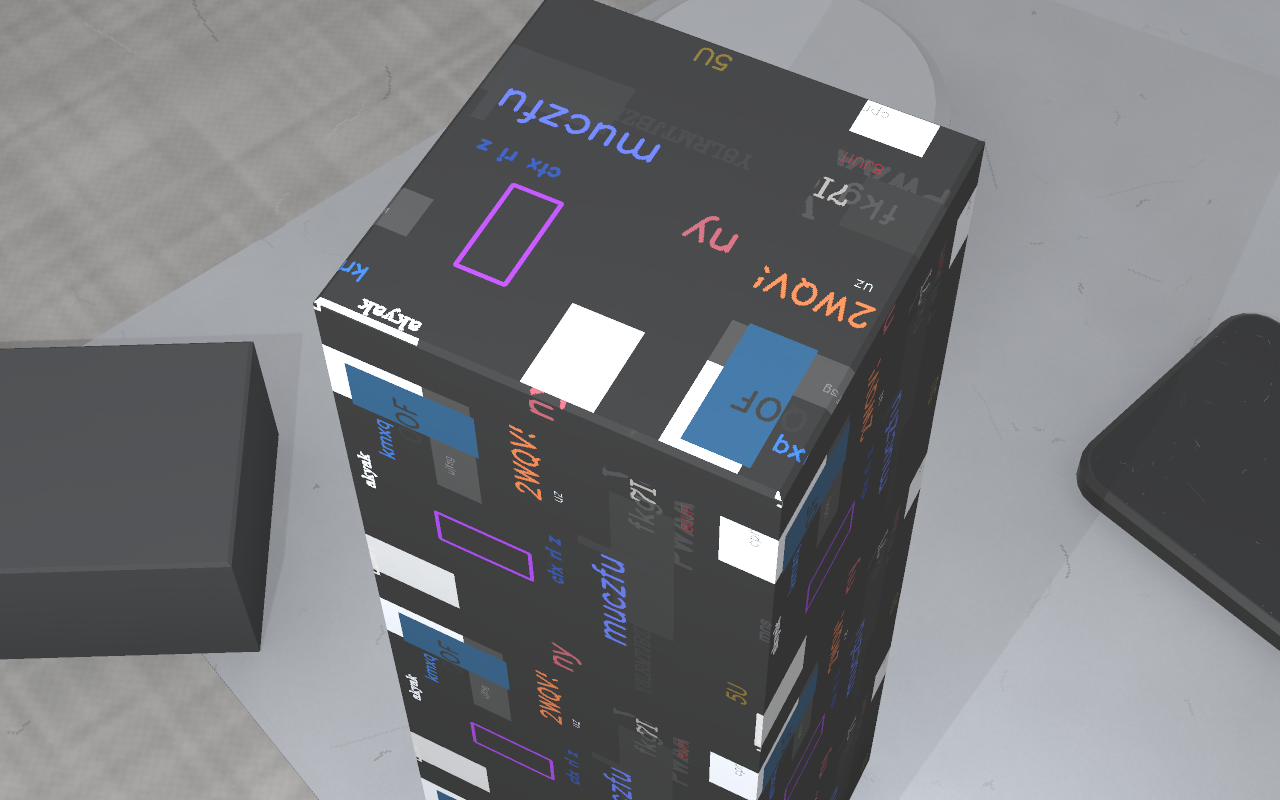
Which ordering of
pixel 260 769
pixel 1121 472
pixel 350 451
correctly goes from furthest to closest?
pixel 1121 472, pixel 260 769, pixel 350 451

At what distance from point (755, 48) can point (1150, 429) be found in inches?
5.26

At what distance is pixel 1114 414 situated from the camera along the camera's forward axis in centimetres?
49.1

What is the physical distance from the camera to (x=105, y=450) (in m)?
0.442

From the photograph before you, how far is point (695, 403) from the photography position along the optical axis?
25.5 centimetres

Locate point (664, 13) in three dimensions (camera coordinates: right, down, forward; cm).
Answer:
(0.6, -9.7, 52.1)

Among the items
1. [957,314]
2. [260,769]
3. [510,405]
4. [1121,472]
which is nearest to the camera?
[510,405]

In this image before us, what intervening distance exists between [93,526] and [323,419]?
0.076 metres

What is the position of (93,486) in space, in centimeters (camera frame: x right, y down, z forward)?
(-11.5, 1.8, 43.7)

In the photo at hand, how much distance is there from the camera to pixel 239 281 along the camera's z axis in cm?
51.7

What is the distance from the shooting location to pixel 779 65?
20.04 inches

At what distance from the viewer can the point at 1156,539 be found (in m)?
0.463

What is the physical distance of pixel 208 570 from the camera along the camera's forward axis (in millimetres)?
427

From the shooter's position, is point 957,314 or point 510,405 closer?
point 510,405

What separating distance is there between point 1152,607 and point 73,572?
9.18 inches

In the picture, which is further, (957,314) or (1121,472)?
(957,314)

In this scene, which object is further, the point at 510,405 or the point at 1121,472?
the point at 1121,472

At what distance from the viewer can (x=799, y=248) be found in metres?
0.269

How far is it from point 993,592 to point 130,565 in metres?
0.188

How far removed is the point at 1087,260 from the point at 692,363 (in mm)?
281

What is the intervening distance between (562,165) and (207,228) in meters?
0.269

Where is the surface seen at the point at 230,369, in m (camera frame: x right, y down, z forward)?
(-0.090, -0.007, 0.454)

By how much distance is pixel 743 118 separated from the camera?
0.283m
